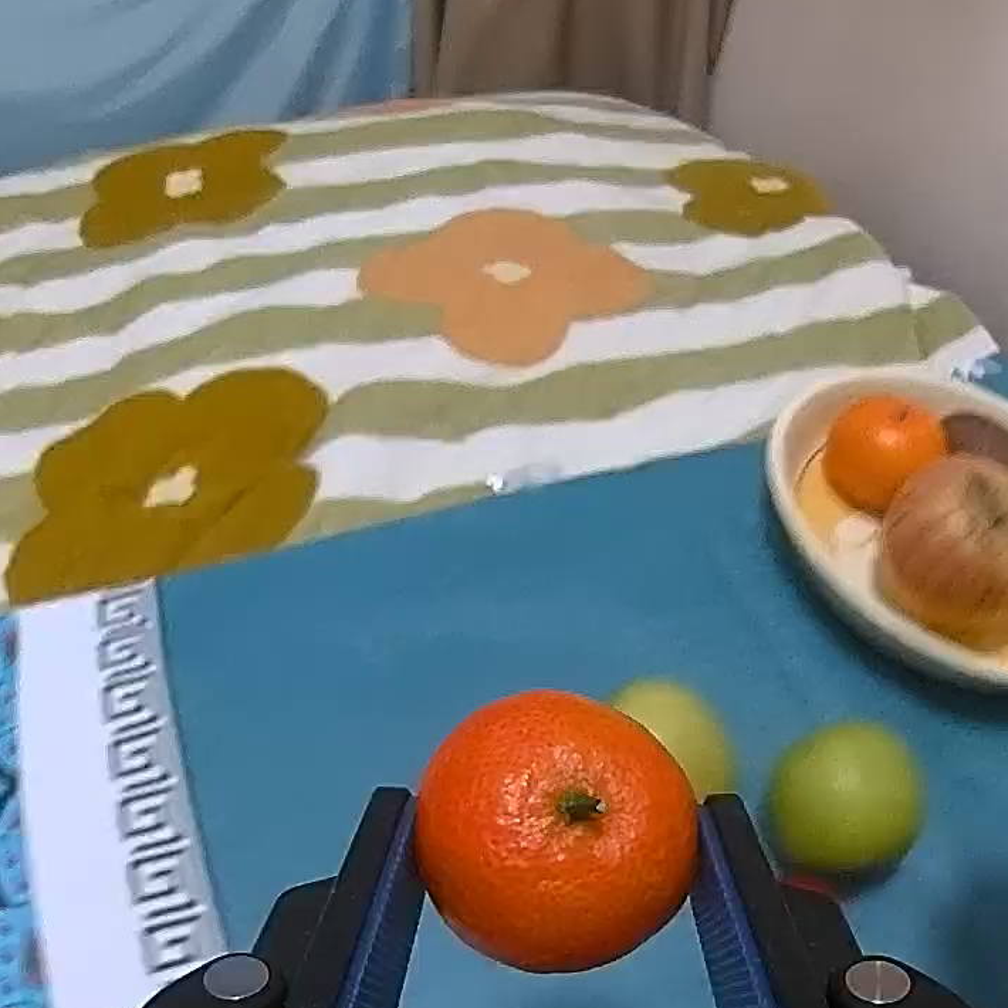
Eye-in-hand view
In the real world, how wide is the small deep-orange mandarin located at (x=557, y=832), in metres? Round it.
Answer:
Around 0.04 metres, I'd say.
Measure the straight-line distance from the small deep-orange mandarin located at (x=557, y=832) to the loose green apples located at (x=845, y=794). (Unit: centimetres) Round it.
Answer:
I'd say 18 centimetres.
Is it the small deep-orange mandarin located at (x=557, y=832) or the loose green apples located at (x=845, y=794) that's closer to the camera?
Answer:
That would be the small deep-orange mandarin.
